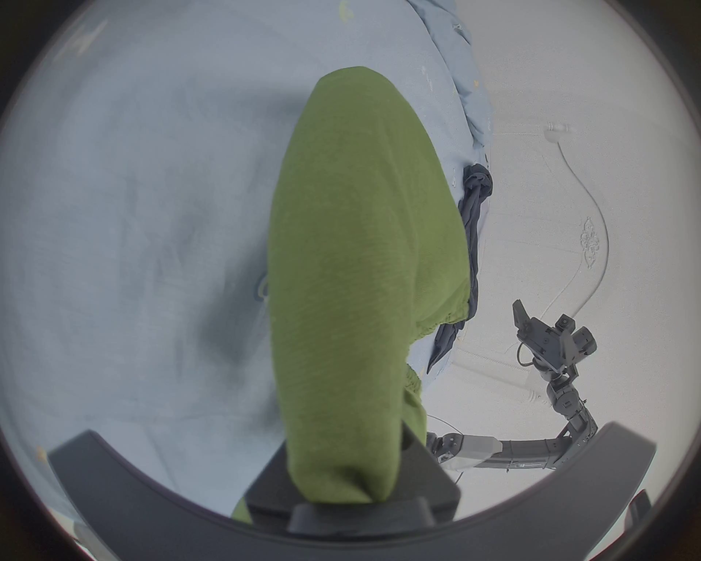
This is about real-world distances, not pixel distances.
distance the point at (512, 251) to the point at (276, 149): 97.0 cm
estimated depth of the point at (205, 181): 7.0 cm
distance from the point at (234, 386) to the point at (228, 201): 11.0 cm
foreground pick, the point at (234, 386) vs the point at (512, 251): the point at (234, 386)
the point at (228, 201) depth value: 8.1 cm
